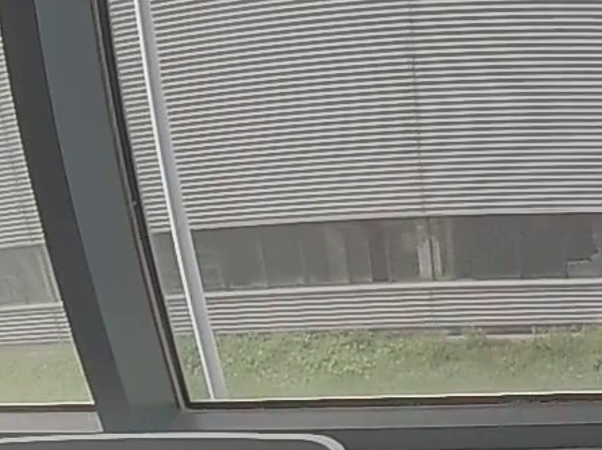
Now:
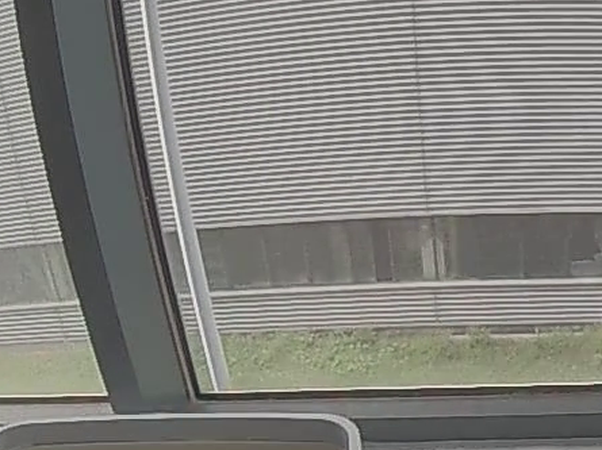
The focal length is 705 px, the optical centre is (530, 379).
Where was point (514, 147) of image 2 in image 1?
[510, 152]
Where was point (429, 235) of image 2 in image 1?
[425, 236]
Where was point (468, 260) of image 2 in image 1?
[465, 260]
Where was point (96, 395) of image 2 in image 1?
[83, 403]
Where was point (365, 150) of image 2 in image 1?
[357, 155]
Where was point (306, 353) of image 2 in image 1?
[298, 362]
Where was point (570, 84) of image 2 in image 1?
[567, 87]
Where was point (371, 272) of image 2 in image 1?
[367, 272]
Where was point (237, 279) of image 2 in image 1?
[233, 279]
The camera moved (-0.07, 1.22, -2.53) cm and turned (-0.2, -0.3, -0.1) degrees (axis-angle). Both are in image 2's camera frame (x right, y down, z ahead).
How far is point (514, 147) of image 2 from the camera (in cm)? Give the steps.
Match in image 1: (510, 152)
Lens distortion: too large to triangulate
Estimated depth ≈ 102.8 cm
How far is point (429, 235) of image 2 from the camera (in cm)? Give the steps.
Match in image 1: (425, 236)
Lens distortion: small
Without the rotation = (425, 236) rotated by (0.2, 0.3, 0.1) degrees = (429, 233)
Disparity in y = 233 - 235 = -2 px, too small to triangulate
Estimated depth ≈ 109.2 cm
